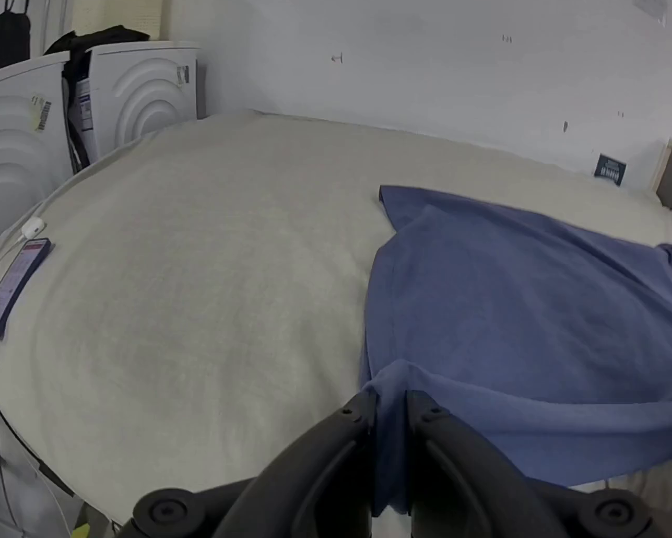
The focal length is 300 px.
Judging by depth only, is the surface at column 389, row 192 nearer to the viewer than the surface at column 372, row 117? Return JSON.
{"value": true}
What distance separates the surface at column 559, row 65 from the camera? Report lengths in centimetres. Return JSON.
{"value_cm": 75.4}
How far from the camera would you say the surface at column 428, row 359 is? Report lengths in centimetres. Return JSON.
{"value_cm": 20.5}
